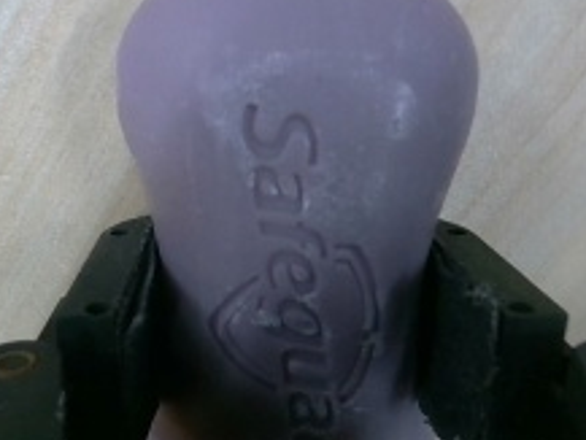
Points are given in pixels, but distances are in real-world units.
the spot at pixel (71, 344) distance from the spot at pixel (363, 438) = 1.7 inches
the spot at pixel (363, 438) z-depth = 3.2 inches
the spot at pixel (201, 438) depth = 3.2 inches
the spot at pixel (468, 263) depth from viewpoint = 3.3 inches
